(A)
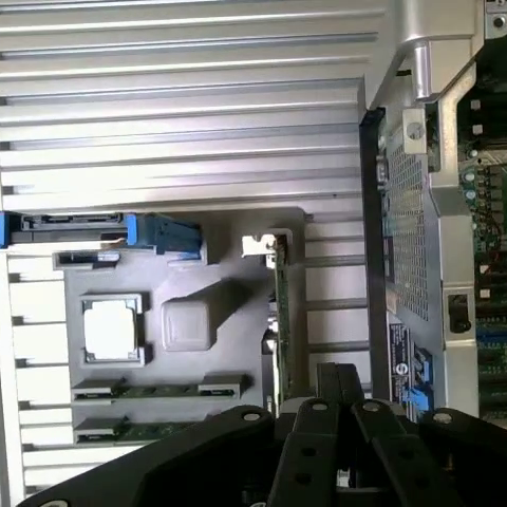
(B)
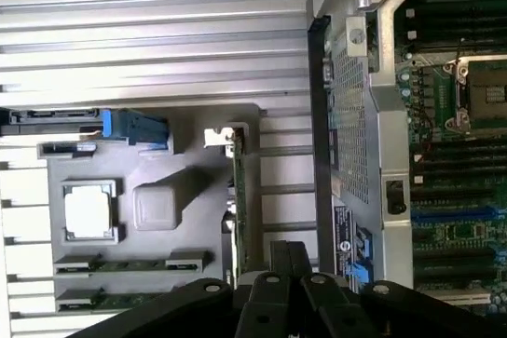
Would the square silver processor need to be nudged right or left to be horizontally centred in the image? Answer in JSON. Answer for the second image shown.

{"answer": "right"}

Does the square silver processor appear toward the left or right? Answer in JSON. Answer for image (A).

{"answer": "left"}

